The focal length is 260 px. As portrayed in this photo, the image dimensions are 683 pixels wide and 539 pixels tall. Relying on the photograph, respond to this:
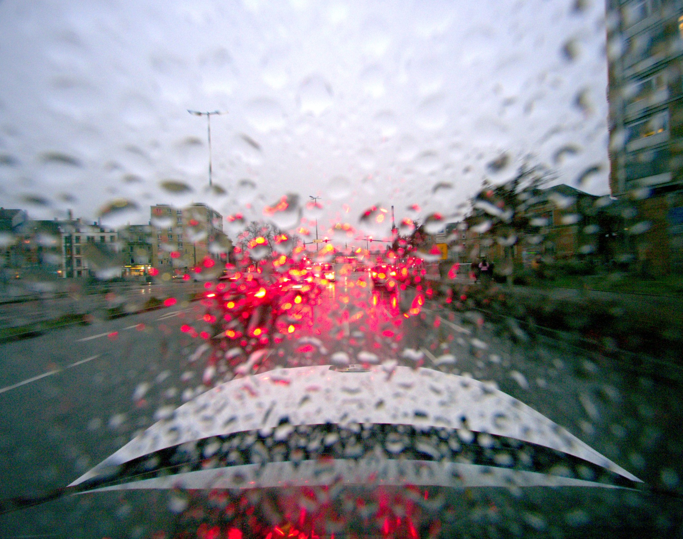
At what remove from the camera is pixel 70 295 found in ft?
62.3

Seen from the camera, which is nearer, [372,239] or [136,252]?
[372,239]

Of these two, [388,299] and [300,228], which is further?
[300,228]

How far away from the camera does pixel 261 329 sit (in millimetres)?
6858

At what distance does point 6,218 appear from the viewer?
2479cm

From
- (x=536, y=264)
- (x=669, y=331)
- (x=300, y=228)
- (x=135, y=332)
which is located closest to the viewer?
(x=669, y=331)

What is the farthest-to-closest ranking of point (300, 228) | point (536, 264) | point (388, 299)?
point (300, 228) > point (388, 299) > point (536, 264)

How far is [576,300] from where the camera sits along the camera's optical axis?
5945 mm

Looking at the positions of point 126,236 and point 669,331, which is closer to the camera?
point 669,331

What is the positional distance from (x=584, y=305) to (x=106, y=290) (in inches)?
1295

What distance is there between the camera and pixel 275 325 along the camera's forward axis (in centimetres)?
698

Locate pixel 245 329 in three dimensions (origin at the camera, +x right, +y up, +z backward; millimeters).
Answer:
(-2682, -1614, -6786)

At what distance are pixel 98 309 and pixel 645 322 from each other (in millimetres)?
15807

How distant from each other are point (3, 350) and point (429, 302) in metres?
14.8

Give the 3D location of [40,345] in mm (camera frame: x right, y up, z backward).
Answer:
(-6366, -1599, -5329)

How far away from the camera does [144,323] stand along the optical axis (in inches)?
292

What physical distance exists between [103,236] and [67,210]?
74389mm

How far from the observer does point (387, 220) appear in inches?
581

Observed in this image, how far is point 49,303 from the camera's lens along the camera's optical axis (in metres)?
18.4

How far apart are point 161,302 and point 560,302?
14.6m

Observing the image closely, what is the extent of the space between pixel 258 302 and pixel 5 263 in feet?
117

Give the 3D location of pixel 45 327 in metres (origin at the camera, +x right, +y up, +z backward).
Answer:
(-8.23, -1.62, -7.01)

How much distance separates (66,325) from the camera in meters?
6.96
